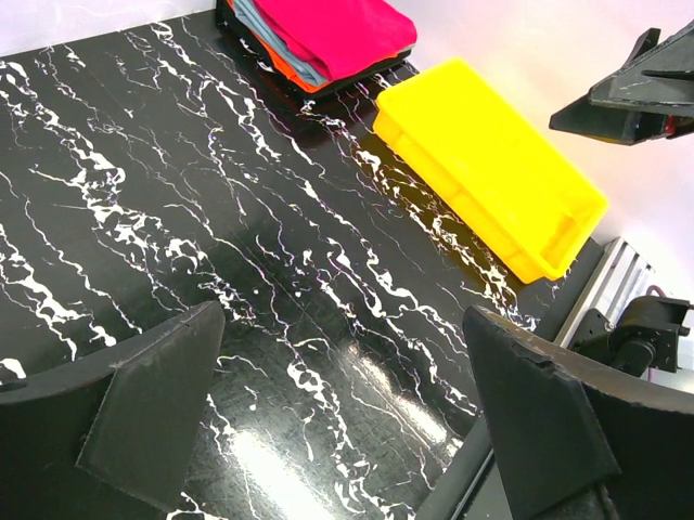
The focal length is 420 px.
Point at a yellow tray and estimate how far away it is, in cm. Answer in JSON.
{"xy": [488, 163], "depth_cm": 74.4}
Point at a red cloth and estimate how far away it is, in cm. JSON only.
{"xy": [343, 37], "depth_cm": 62.2}
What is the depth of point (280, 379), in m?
0.444
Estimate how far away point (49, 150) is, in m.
0.466
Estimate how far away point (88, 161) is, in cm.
47.7
